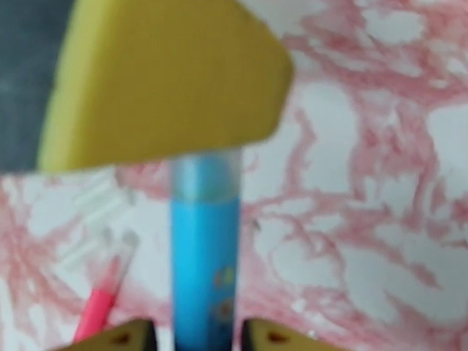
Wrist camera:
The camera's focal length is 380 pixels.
the blue pen at (202, 274) distance (gripper tips):
2.9cm
